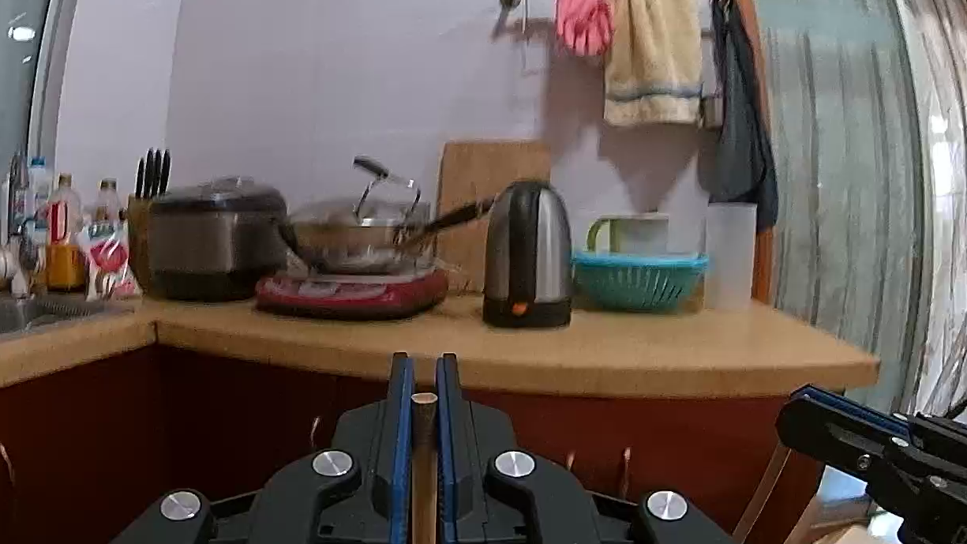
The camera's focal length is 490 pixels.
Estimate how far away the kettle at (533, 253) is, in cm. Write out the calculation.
True size ≈ 13.4 cm
Endpoints: (485, 252), (570, 255)
Size in pixels = √((570 - 485)² + (255 - 252)²) = 85 px
Depth = focal length · true size / size in pixels = 490 · 13.4 / 85 = 77.2 cm
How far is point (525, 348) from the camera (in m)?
0.624
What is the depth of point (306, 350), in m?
0.649
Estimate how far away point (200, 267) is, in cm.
85.9
